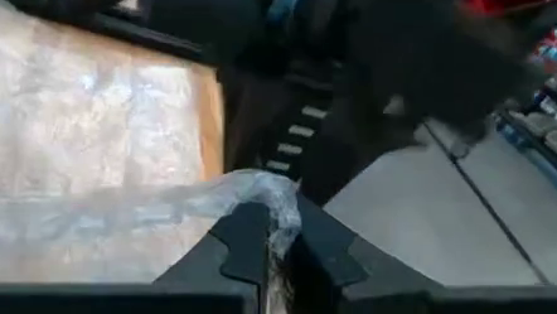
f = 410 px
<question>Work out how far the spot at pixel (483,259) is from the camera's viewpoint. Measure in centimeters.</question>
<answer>211.1 cm.</answer>
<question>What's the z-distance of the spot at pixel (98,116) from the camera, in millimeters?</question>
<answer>392 mm.</answer>
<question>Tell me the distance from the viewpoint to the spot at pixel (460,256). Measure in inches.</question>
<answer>80.1 in.</answer>
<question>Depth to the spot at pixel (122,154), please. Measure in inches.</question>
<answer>14.6 in.</answer>
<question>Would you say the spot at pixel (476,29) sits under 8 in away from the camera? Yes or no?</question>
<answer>Yes.</answer>
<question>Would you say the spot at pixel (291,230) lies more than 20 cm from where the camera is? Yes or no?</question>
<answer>No.</answer>
